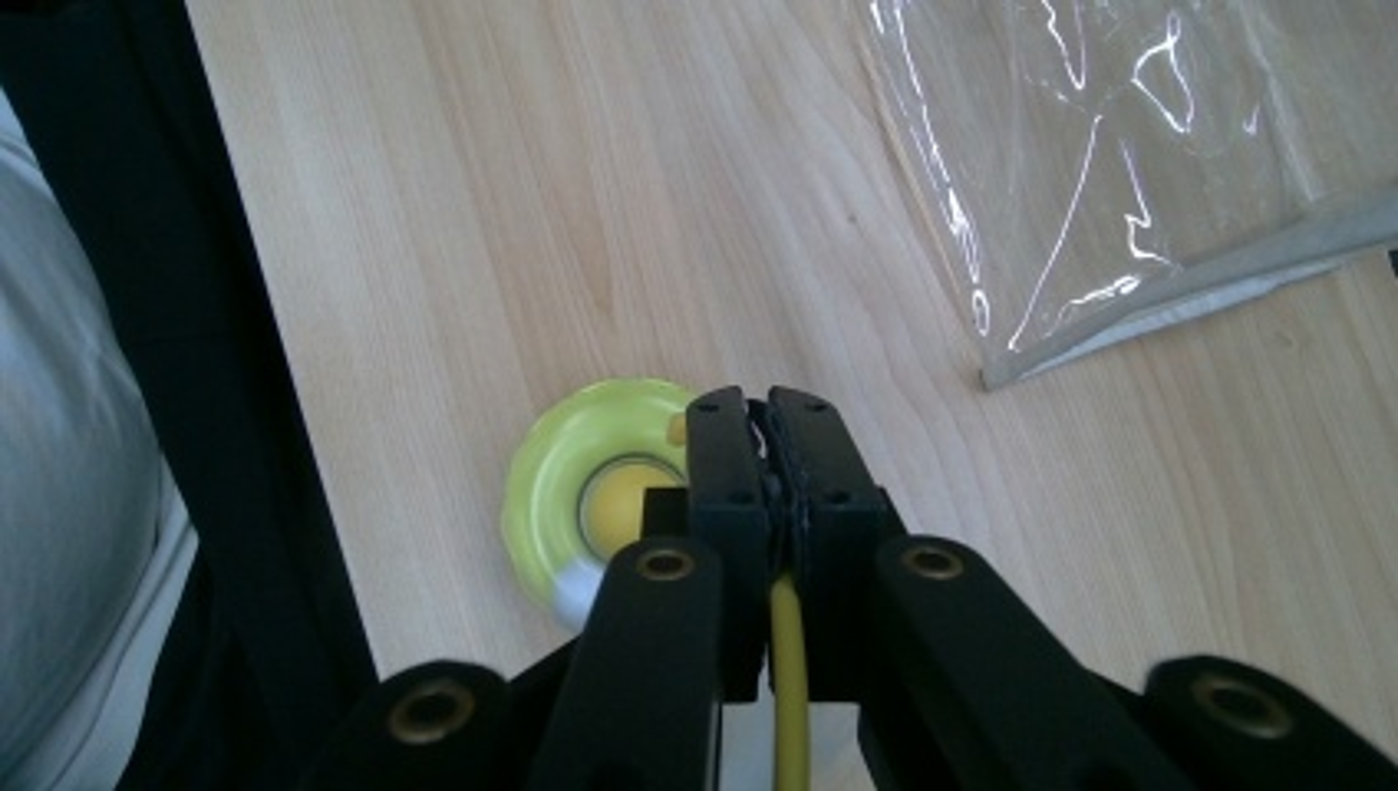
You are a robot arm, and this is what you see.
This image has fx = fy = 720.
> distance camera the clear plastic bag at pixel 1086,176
approx. 0.327m
